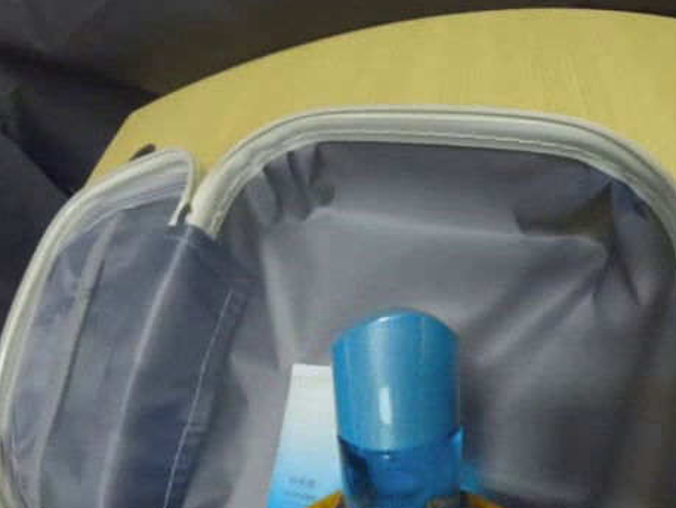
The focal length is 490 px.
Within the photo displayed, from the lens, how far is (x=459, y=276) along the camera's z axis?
9.51 inches

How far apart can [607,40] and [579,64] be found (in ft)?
0.19

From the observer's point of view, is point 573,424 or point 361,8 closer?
point 573,424

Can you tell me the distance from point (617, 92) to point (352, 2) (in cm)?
27.9

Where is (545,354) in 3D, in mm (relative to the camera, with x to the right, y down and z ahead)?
(97, 53, 199)

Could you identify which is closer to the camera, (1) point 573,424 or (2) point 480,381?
(1) point 573,424

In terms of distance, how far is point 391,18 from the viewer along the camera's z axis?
0.44 metres

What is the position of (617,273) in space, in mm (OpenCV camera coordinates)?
(131, 8, 193)

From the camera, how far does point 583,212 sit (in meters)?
0.21

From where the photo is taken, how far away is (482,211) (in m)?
0.24

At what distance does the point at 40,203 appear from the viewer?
1.469 feet

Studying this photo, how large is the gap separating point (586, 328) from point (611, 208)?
0.07 m

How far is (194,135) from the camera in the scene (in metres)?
0.46

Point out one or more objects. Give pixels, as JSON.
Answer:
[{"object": "blue bottle", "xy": [398, 471]}]

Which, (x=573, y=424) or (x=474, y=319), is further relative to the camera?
(x=474, y=319)

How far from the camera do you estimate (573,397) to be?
0.591 feet

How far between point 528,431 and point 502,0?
0.43m

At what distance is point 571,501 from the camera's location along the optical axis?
6.01 inches
